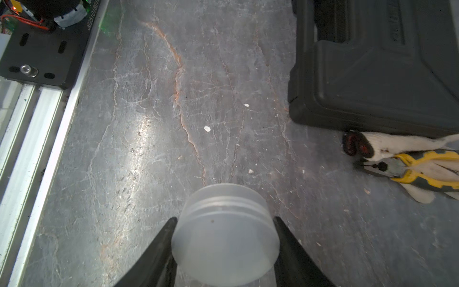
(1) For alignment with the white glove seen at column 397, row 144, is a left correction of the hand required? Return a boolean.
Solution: false
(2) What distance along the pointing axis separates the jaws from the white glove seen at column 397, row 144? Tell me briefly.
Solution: About 108 millimetres.
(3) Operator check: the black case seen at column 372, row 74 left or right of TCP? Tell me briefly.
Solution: Right for the black case seen at column 372, row 74.
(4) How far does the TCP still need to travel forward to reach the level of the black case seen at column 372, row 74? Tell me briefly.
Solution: I'd say 114 millimetres.
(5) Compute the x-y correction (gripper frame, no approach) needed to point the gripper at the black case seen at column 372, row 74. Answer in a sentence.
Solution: It's 149 millimetres to the right and 70 millimetres up in the gripper's frame.
